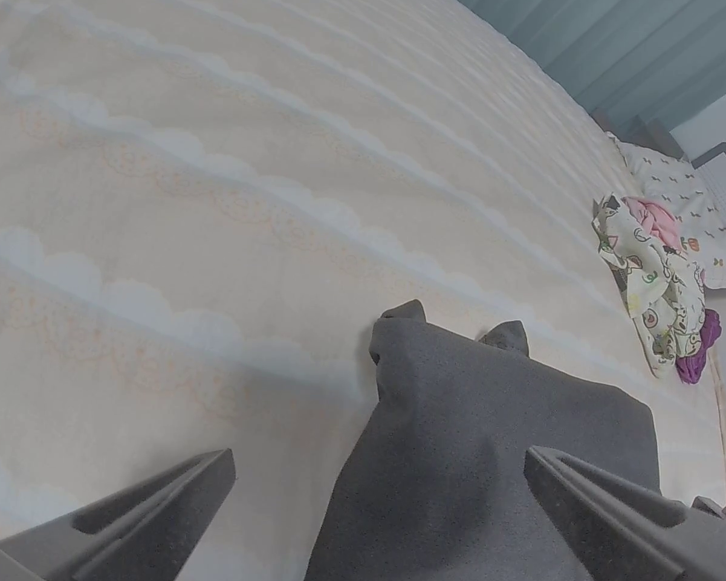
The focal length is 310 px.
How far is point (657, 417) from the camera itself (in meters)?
0.27

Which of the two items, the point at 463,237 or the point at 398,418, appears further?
the point at 463,237

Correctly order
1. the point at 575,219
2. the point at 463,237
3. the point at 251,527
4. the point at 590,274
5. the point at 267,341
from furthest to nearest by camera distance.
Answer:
the point at 575,219 → the point at 590,274 → the point at 463,237 → the point at 267,341 → the point at 251,527

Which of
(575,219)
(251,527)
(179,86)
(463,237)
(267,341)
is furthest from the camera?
(575,219)

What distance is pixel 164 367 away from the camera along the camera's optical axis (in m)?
0.10

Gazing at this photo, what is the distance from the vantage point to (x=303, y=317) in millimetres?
129

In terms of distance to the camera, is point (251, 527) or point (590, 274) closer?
point (251, 527)

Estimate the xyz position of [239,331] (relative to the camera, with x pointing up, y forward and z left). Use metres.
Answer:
(-0.015, 0.115, 0.047)

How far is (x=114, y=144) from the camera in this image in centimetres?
11.6

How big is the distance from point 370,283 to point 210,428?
0.309 ft

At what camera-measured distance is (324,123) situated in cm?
18.5

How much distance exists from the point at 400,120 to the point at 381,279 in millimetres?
148

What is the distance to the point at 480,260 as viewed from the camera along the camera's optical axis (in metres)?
0.20

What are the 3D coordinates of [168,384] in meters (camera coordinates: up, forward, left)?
(-0.032, 0.095, 0.067)

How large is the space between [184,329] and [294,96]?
0.16 m

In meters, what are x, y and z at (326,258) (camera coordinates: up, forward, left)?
(0.015, 0.146, 0.017)

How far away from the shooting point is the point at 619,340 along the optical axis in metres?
0.28

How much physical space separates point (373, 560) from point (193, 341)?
103 mm

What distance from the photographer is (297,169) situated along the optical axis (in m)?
0.16

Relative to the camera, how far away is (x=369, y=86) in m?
0.23

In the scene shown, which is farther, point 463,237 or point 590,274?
point 590,274

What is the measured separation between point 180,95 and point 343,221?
0.384 ft

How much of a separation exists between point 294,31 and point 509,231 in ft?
0.82
